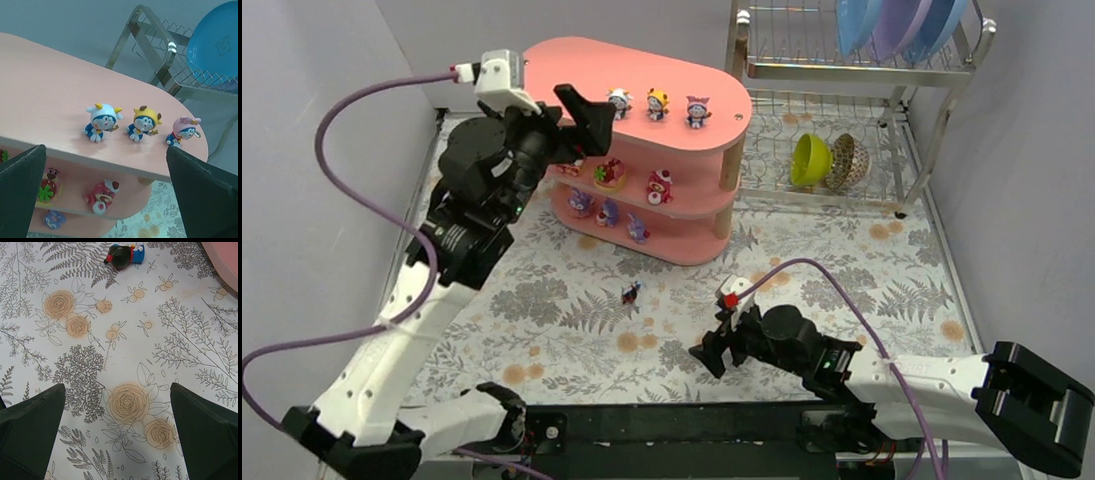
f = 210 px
From the fingertips, the distance to the white-hooded figurine at <102, 122> comes to 77 millimetres.
The yellow-hooded figurine at <144, 123> lies to the gripper's right.
The lateral shift required before the jaws line up with the red-and-white toy at <101, 194> is 9 millimetres left.
Compared with the jaws, the pink bear toy at <49, 183> is off to the left.
Counting only the direction the gripper points, the yellow-hooded figurine at <144, 123> is ahead of the jaw tips by 78 millimetres.
